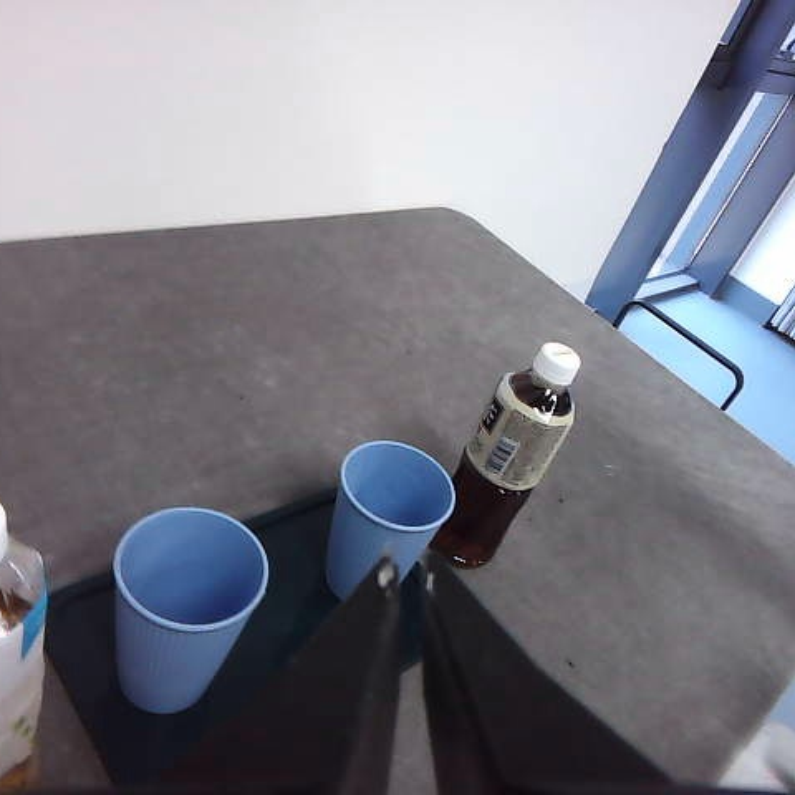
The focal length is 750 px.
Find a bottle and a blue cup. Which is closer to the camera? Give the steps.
Bottle: at (529, 414), depth ~ 54.3 cm
Blue cup: at (191, 570), depth ~ 46.7 cm
Comparison: 46.7 < 54.3
Closer: blue cup
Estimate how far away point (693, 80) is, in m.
1.564
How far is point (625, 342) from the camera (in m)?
1.077
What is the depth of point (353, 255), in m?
1.013
